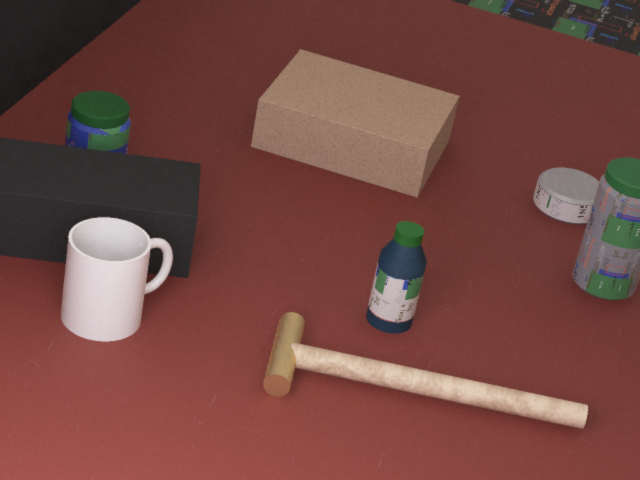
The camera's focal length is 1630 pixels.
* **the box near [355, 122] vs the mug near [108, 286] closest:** mug
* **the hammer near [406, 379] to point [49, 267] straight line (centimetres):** 40
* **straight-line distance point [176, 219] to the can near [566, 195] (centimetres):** 52
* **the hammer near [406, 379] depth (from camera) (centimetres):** 162
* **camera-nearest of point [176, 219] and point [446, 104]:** point [176, 219]
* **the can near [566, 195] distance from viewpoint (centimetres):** 197
